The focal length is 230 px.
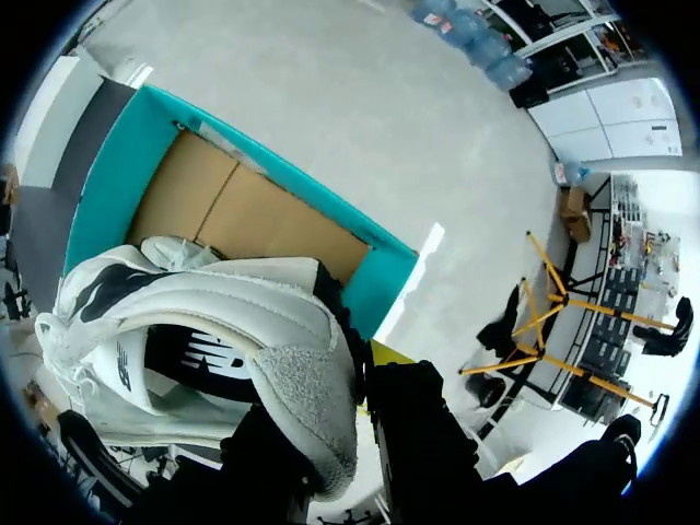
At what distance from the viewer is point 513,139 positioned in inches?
56.85

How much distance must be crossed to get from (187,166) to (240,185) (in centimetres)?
10.4

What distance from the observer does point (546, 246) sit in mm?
1668

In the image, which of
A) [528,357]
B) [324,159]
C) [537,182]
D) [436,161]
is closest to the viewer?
[324,159]

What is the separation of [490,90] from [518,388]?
9.716 feet

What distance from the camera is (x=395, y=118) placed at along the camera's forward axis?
116.8cm

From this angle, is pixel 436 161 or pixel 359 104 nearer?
pixel 359 104

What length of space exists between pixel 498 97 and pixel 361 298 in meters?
2.242

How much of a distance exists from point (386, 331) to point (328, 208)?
116.1 cm

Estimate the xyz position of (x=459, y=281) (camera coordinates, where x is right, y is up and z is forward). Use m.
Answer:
(0.716, -0.159, 1.393)

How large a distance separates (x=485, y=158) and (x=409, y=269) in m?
1.626

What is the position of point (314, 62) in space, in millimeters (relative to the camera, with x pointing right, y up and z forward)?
(-214, 1156, 1007)

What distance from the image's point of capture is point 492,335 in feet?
4.944

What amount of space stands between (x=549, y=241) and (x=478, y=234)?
1.158 metres

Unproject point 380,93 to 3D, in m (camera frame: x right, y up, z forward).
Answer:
(0.177, 0.979, 1.128)

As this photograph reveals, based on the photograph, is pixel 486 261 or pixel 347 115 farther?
pixel 486 261

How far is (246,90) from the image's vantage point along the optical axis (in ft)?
3.076

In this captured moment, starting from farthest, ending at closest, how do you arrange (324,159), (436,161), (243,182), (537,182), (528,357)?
1. (537,182)
2. (528,357)
3. (436,161)
4. (324,159)
5. (243,182)

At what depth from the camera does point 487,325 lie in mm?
1522

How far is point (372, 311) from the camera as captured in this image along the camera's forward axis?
0.855 ft

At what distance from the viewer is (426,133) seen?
1.226 metres

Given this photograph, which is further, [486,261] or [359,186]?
[486,261]

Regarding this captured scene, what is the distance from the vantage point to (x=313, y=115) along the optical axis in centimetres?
105.5
